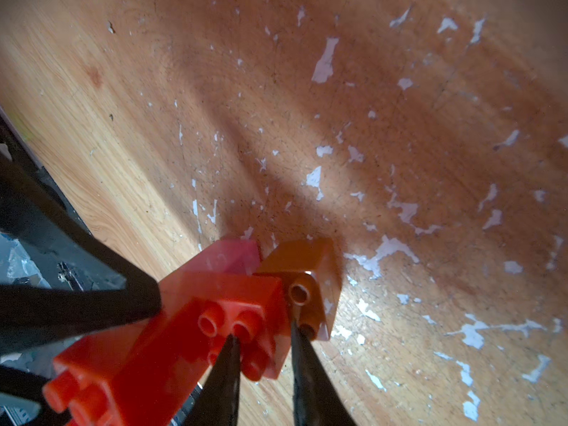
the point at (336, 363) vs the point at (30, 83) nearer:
the point at (336, 363)
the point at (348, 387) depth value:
0.142 m
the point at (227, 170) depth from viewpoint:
0.144 m
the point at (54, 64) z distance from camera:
0.188 m
